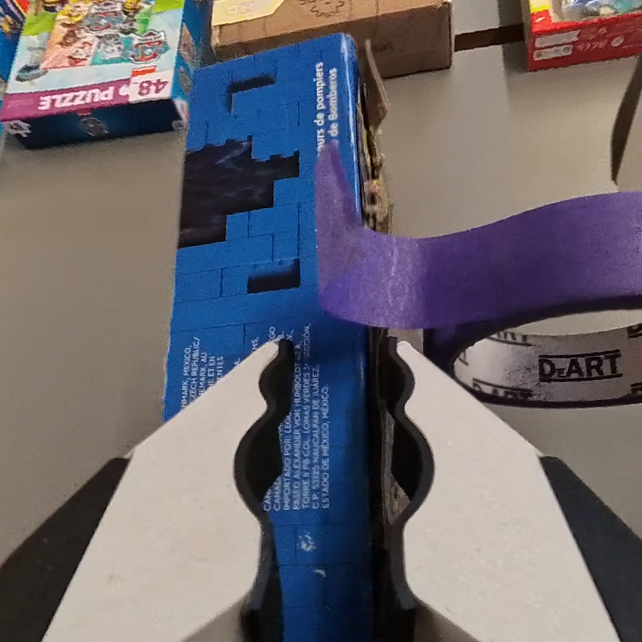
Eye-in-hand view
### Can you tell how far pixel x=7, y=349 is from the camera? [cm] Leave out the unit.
51.7

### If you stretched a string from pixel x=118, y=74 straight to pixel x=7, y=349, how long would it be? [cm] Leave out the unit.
27.6

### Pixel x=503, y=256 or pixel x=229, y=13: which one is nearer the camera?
pixel x=503, y=256

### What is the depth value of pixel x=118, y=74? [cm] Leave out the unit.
57.6

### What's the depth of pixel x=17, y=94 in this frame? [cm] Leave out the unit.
59.8

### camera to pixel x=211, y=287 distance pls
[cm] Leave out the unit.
17.0

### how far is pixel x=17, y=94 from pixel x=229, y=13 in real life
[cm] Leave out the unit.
23.0

